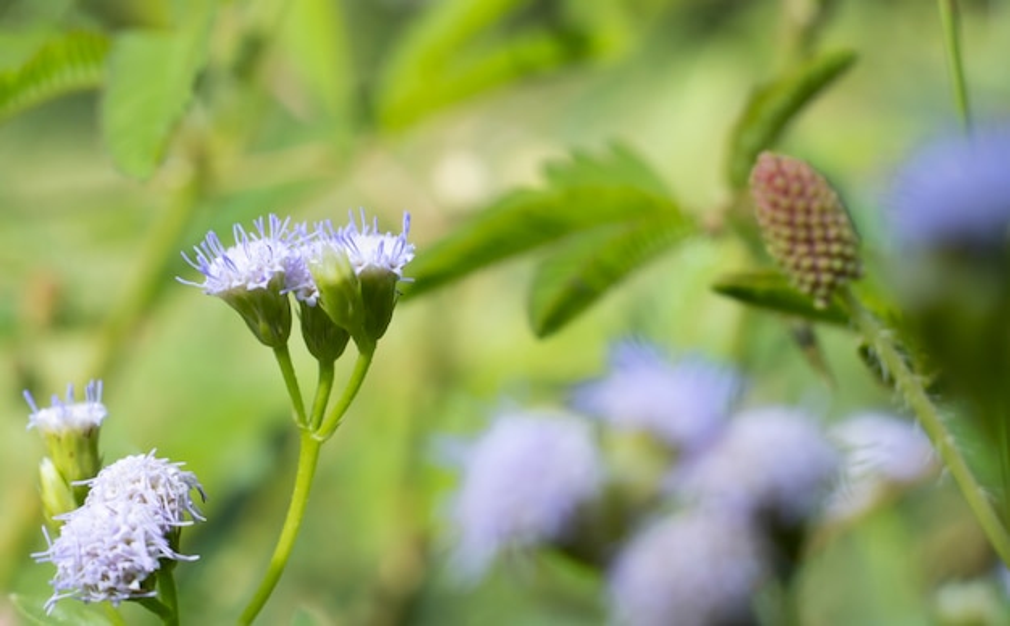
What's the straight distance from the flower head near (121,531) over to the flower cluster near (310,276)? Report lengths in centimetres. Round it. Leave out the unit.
2

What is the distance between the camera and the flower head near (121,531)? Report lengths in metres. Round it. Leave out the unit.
0.13

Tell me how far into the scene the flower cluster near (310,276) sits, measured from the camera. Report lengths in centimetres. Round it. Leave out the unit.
14

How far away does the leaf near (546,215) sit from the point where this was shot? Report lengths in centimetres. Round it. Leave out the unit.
17

